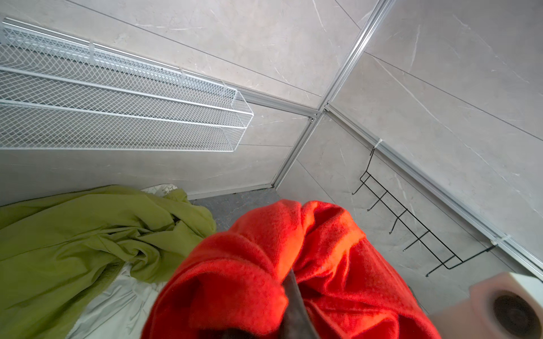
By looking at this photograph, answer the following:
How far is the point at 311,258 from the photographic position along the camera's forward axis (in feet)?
0.29

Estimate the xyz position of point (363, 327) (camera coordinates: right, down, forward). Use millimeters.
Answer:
(37, 63, 76)

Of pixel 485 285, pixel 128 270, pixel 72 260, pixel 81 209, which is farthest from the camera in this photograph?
pixel 128 270

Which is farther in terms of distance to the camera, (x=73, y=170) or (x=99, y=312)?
(x=73, y=170)

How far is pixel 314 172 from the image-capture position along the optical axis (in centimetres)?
89.0

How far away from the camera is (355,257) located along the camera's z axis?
0.323ft

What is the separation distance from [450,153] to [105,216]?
900mm

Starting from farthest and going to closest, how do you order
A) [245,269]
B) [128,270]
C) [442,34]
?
[442,34], [128,270], [245,269]

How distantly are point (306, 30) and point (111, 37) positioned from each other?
1.572 feet

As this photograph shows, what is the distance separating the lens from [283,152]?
914 millimetres

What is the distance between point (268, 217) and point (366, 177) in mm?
727

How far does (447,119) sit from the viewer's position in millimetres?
551

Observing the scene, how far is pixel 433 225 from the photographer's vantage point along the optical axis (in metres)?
0.58

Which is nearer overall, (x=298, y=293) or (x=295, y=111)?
(x=298, y=293)

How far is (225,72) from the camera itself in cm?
51.7

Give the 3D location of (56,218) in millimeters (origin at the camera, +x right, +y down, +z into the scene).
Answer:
(-419, 106, 371)

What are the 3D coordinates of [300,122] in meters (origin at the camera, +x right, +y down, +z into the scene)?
(0.130, -0.161, 0.843)

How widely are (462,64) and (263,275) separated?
2.503 ft

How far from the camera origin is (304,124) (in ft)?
2.85

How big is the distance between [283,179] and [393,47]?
0.69 m

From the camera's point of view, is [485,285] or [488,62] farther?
[488,62]

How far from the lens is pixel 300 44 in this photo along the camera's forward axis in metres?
0.59

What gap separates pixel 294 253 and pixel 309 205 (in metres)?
0.03
